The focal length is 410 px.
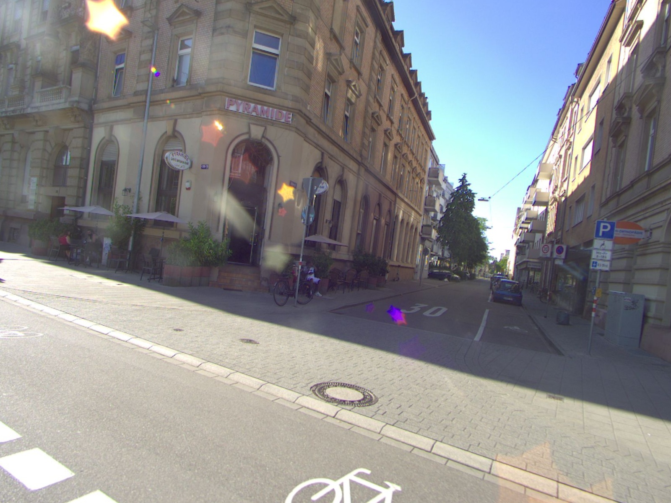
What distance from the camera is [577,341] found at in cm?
1241

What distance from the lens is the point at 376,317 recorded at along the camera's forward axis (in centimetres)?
1255

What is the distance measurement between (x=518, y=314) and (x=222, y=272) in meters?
14.3

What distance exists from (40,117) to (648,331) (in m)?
25.4

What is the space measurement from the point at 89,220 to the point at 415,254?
1120 inches

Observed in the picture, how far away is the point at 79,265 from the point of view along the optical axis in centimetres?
1479

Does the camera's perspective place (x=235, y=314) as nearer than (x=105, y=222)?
Yes

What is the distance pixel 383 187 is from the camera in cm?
2628

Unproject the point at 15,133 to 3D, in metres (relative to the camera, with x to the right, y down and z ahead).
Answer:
(-16.04, -5.69, 20.46)

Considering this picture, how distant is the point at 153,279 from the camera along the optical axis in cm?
1281

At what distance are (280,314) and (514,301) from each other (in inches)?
760

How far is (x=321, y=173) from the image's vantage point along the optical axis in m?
17.7

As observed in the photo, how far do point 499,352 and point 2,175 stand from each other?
83.7 feet

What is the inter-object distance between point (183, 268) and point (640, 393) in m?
11.2

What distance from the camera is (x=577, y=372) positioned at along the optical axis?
7.91m

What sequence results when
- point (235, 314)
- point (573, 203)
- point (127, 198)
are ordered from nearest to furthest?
point (235, 314) → point (127, 198) → point (573, 203)

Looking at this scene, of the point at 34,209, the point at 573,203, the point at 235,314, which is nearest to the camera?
the point at 235,314

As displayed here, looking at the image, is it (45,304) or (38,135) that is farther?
(38,135)

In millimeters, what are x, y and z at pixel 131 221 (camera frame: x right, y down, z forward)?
(-7808, -1120, 15612)

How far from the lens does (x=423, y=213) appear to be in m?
41.0

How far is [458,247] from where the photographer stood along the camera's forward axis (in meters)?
61.1

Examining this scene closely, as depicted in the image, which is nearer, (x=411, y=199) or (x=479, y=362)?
(x=479, y=362)

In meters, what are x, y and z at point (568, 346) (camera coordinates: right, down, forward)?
(6.42, 2.51, 11.51)
